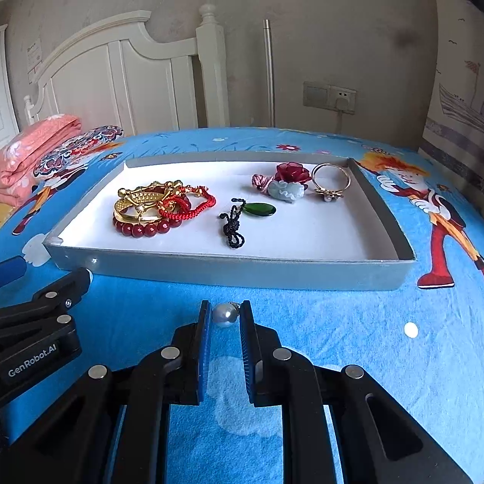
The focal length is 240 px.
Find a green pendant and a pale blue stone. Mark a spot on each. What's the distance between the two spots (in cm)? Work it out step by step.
Green pendant: pixel (253, 208), depth ≈ 21.0 cm
Pale blue stone: pixel (287, 191), depth ≈ 21.8 cm
Gap in the image plane ≈ 4.0 cm
Depth gap = 21.8 − 21.0 = 0.8 cm
Straight-line distance = √(gap in the image plane² + depth gap²) = √(4.0² + 0.8²) = 4.1 cm
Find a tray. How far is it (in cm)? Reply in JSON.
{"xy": [351, 242], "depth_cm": 17.9}
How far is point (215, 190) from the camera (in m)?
0.249
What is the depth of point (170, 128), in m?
0.845
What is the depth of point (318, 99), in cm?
61.7
